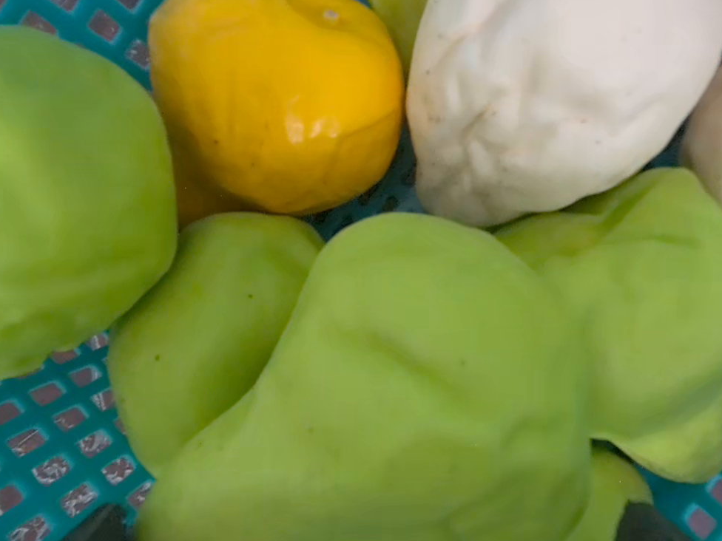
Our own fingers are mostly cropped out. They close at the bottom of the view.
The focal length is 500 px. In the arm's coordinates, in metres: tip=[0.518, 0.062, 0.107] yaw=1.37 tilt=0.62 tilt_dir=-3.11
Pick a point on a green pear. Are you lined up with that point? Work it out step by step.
Green pear: at (365, 423)
Going straight down, the gripper lands at: (372, 530)
Error right in the image ≈ 0.002 m
Error up in the image ≈ 0.022 m
Image right, in the arm's axes = (cos(yaw), sin(yaw)) = (cos(1.37), sin(1.37)) = (0.199, 0.980)
Image up, in the arm's axes = (-sin(yaw), cos(yaw)) = (-0.980, 0.199)
Move = error right * image right + error up * image up = 0.002 * (0.199, 0.980) + 0.022 * (-0.980, 0.199) = (-0.021, 0.006) m
Goal = tip + move = (0.518, 0.062) + (-0.021, 0.006) = (0.497, 0.068) m
Length of the move = sqrt((-0.021)^2 + 0.006^2) = 0.022 m
Lined up (within 0.02 m)? 0.022 >= 0.02, so no
